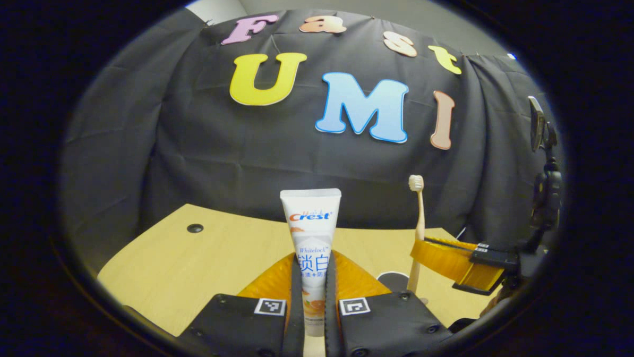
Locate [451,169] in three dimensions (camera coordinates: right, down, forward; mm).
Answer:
(749, -58, 731)

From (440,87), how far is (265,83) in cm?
95.3

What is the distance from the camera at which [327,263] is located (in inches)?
3.99

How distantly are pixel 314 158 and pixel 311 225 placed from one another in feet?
2.158

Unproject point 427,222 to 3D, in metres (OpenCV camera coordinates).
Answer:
(0.631, 0.282, 0.795)

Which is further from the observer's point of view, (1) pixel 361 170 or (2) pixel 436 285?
(1) pixel 361 170

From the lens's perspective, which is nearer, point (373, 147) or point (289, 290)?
point (289, 290)

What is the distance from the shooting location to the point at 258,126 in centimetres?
70.5

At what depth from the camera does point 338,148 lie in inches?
28.79

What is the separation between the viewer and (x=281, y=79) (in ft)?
2.183

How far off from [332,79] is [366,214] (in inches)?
29.58

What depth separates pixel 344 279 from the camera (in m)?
0.090

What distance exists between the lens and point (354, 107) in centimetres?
69.1

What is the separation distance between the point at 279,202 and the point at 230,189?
25.8 cm

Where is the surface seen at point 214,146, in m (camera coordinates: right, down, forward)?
(-0.493, -0.175, 0.703)

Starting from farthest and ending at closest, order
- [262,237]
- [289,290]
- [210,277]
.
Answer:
[262,237] → [210,277] → [289,290]

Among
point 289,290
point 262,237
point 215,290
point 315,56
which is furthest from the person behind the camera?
point 315,56

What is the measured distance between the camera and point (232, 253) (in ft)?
1.308

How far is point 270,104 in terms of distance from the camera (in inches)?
27.06

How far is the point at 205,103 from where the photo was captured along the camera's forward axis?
25.70 inches

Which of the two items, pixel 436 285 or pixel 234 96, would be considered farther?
pixel 234 96

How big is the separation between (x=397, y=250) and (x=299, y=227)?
0.580 meters

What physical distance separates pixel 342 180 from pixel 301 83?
54.6cm
